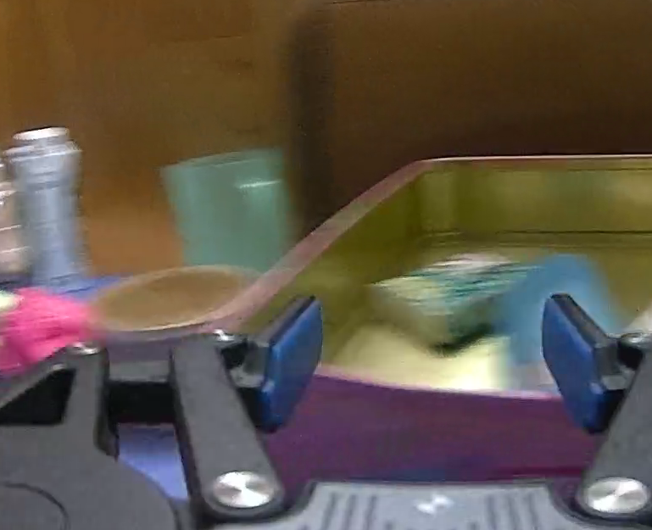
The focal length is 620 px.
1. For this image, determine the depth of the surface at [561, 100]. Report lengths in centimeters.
44.1
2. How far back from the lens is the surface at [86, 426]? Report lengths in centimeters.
7.2
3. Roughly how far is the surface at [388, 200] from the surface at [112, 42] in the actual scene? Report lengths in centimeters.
31.3
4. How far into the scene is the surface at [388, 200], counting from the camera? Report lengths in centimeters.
37.4
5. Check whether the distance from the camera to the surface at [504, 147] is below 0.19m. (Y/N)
N.
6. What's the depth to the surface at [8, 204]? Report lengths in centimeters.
51.1
